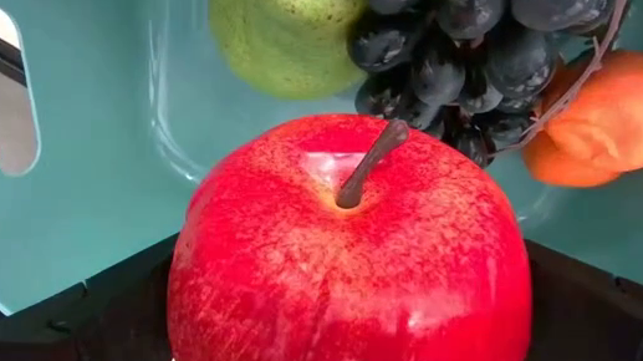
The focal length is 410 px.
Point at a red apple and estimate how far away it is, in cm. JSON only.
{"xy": [347, 308], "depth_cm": 6.6}
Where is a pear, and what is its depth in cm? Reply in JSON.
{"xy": [286, 3], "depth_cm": 11.8}
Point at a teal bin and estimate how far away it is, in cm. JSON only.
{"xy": [144, 108], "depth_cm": 22.9}
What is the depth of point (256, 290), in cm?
6.9
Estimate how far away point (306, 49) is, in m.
0.134
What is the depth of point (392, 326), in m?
0.065
